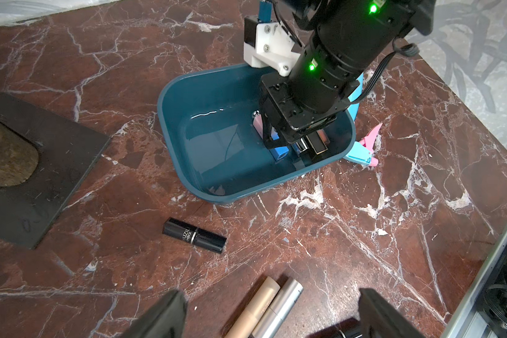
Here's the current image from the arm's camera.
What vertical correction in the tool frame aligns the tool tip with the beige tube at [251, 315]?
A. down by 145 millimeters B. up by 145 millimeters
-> A
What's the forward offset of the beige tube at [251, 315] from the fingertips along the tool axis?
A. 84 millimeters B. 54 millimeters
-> A
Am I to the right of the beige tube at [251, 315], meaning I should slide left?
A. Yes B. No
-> A
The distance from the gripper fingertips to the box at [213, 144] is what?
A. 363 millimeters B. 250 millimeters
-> B
